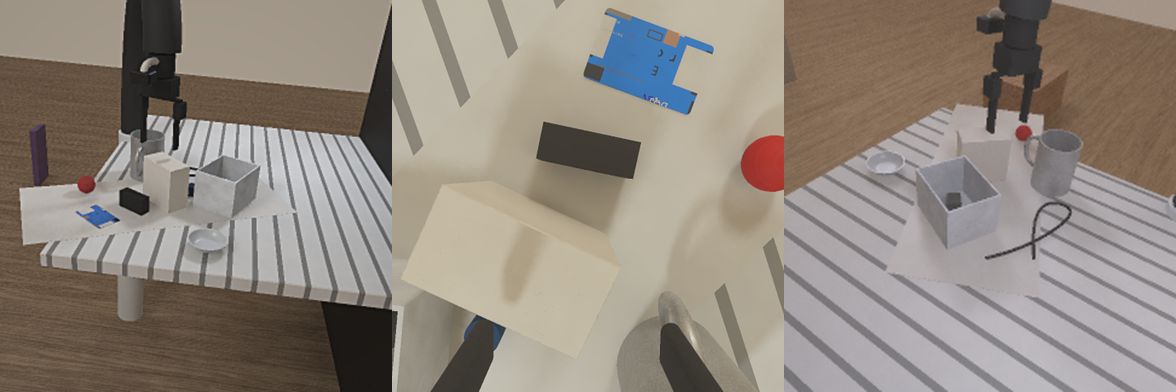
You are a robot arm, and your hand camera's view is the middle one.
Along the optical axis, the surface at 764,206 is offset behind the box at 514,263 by 104 mm.
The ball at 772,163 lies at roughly 234 mm from the camera.
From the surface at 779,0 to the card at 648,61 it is 107 mm.
